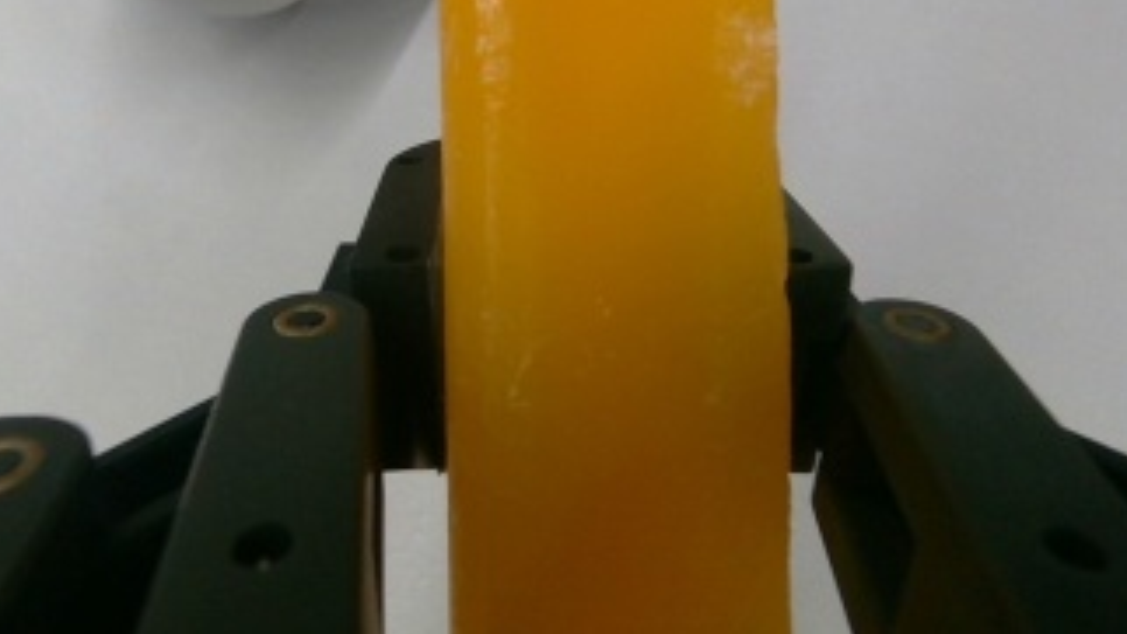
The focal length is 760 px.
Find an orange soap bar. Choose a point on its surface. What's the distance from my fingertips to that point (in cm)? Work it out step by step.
Where the fingertips would meet: pixel (586, 238), depth ~ 11.2 cm
Orange soap bar: pixel (617, 345), depth ~ 7.3 cm
Forward = object depth - fingertip depth = 7.3 - 11.2 = -3.9 cm
Right of the fingertips ~ 0.0 cm
Down from the fingertips ~ 1.0 cm
Straight-line distance = sqrt(forward**2 + right**2 + down**2) = sqrt((-3.9)**2 + 0.0**2 + 1.0**2) = 4.0 cm
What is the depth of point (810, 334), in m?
0.082
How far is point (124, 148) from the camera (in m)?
0.225
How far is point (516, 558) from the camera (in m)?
0.073
